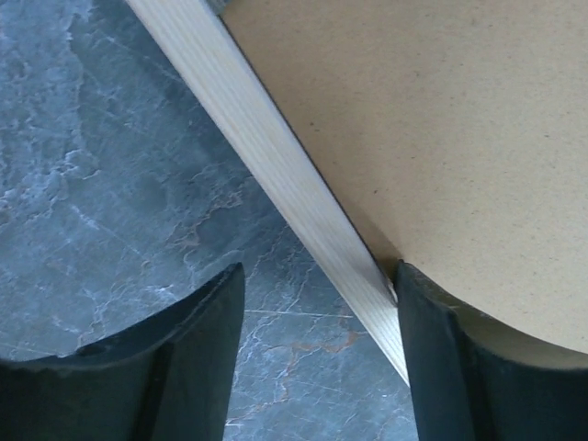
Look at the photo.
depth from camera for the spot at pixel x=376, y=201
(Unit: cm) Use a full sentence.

Relative to the camera, the spot at pixel x=376, y=201 sits at a depth of 13.4 centimetres.

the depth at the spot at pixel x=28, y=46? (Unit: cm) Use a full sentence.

The camera is separated from the spot at pixel x=28, y=46 by 12.3 centimetres.

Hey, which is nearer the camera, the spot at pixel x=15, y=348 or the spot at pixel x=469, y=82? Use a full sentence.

Between the spot at pixel x=15, y=348 and the spot at pixel x=469, y=82, the one more in the foreground is the spot at pixel x=469, y=82.

